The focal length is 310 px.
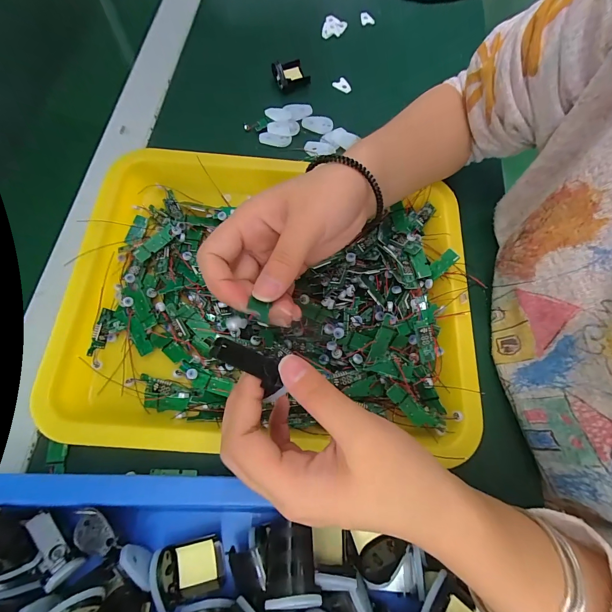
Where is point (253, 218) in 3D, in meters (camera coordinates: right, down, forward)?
(-0.030, -0.049, 0.176)

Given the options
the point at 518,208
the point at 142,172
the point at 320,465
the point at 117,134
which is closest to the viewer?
the point at 320,465

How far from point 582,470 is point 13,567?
1.211 ft

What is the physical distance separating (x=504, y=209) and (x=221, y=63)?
0.494 metres

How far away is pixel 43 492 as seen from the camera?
7.80 inches

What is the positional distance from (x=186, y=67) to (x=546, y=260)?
23.27 inches

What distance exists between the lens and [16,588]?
0.640ft

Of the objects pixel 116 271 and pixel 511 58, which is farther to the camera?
pixel 116 271

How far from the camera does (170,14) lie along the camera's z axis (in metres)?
0.566

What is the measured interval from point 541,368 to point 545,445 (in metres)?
0.057

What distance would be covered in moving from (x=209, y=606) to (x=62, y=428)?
153 millimetres

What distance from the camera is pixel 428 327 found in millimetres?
253

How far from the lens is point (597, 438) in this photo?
19.3cm

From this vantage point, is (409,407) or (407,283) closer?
(409,407)

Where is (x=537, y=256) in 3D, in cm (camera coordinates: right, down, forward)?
(16.7, -3.6, 22.5)

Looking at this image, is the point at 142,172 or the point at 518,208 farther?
the point at 142,172

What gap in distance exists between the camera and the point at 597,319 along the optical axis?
18.9cm

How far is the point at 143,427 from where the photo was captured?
0.731 feet

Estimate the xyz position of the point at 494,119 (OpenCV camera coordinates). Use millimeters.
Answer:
(147, -145, 244)

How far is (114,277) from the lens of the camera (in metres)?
0.281

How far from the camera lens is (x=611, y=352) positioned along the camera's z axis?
7.12 inches

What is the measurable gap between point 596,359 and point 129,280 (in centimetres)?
34.6

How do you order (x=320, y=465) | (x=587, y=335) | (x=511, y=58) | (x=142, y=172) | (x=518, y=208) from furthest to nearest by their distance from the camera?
(x=142, y=172), (x=518, y=208), (x=511, y=58), (x=587, y=335), (x=320, y=465)
